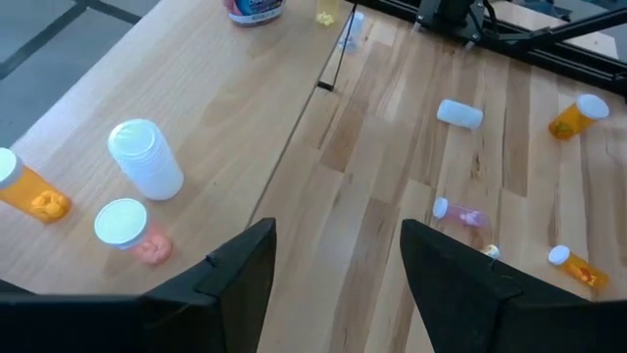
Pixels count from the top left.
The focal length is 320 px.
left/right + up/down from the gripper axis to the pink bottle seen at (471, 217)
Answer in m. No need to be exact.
0.20 m to the right / 0.14 m down

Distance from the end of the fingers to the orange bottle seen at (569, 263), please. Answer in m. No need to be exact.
0.44 m

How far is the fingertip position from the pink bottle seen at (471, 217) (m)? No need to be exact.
0.37 m

